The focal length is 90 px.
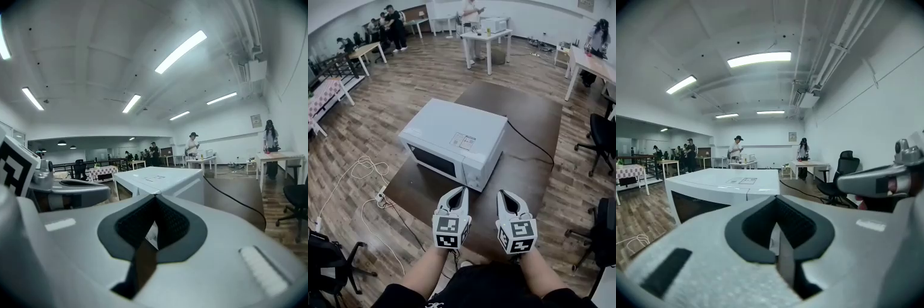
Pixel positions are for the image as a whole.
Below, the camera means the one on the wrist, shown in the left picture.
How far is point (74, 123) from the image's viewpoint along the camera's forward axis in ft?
10.18

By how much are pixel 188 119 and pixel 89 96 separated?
5226 millimetres

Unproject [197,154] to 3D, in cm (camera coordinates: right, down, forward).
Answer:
(125.4, 1.4, 245.7)

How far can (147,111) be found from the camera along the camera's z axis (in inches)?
183.31

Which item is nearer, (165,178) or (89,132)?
(165,178)

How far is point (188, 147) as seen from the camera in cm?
291.0

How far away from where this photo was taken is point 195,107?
4.09 m

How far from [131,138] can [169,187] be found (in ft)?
19.77

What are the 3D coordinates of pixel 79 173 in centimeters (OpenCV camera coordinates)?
(-262.6, 70.4, 266.4)

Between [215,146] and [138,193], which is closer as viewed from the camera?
[138,193]

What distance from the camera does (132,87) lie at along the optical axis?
2816 millimetres

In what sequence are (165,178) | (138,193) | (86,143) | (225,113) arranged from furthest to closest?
(86,143) → (225,113) → (165,178) → (138,193)

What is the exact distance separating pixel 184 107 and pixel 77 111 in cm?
509.5

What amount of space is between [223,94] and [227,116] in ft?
3.69

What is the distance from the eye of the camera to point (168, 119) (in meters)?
5.75

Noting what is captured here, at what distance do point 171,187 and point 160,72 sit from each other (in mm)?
2245

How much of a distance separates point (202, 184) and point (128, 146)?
19.261 ft

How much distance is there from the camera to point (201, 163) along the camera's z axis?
230.6 centimetres

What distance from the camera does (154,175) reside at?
406 mm

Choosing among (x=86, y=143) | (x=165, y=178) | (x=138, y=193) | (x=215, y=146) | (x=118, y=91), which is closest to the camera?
(x=138, y=193)

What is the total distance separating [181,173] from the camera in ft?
1.24

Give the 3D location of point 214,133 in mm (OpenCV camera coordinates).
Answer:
(3124, -1059, 4095)

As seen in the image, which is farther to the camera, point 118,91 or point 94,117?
point 94,117
